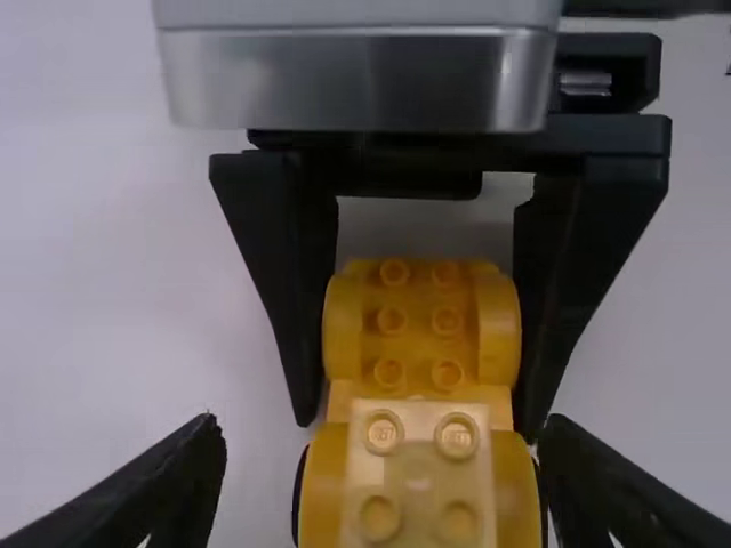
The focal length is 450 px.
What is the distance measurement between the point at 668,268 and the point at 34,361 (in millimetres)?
234

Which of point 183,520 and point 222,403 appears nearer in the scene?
point 183,520

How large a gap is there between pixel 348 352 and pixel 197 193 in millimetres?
117

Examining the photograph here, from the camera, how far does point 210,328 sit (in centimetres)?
16.3

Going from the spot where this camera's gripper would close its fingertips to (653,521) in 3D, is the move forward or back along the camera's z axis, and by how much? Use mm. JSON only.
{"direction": "back", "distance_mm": 39}

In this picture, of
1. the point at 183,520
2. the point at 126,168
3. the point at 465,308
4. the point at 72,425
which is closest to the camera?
the point at 183,520

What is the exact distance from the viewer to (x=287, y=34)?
0.206 ft

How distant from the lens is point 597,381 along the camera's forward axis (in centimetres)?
14.4

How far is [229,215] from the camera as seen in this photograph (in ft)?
0.352

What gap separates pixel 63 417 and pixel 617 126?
18.4 centimetres

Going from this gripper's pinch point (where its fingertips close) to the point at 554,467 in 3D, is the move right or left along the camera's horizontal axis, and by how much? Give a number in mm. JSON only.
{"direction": "right", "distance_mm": 33}

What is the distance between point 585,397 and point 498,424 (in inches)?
1.80

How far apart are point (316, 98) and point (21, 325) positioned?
0.551 feet

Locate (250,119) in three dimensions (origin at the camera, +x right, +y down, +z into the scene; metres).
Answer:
(-0.020, -0.025, 0.070)

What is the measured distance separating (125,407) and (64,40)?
0.236 m

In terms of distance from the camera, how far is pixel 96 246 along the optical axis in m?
0.185

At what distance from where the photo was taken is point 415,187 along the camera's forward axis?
0.148 meters

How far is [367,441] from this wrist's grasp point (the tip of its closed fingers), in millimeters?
9

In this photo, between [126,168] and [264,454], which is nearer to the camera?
[264,454]

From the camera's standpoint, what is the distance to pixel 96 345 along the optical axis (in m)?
0.162

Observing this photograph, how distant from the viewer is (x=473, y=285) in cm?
12.6

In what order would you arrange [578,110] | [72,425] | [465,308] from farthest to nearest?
[72,425] → [465,308] → [578,110]

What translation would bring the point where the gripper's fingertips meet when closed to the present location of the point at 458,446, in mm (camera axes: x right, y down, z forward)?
(18, 4, 5)

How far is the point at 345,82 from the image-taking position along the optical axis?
6.6 cm

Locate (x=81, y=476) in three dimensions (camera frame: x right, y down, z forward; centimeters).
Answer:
(-9.3, 6.3, 14.0)

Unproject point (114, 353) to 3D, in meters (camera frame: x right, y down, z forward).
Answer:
(-0.095, 0.027, 0.160)

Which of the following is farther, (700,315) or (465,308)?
(700,315)
